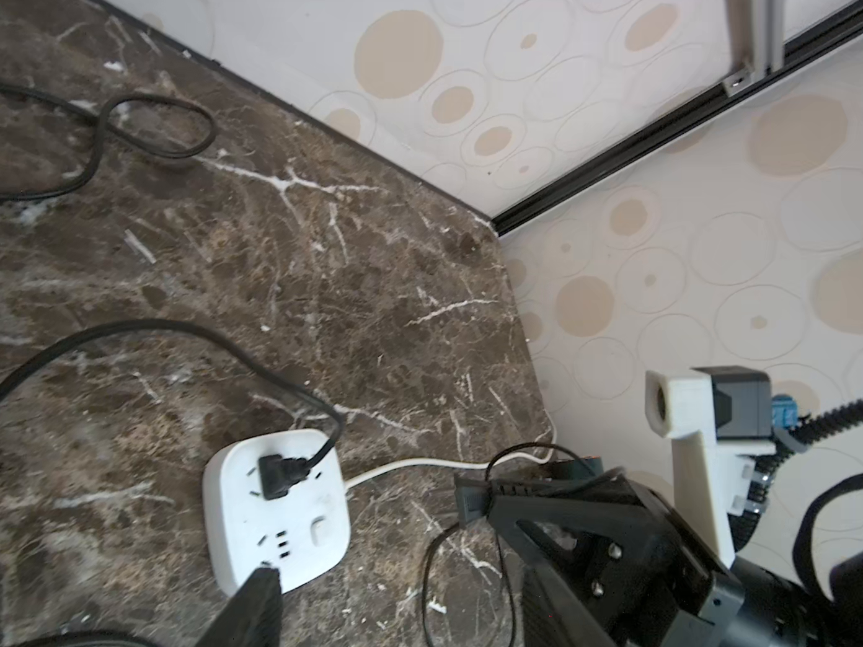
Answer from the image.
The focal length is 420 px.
Suppose the arm on whichever side of the frame is closer handles the black plug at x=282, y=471. Is that the left-side arm? Answer: Yes
In the camera image, with column numbers increasing leftward, does the white socket block at x=290, y=533 have a larger or smaller column number than the gripper? Answer: Larger
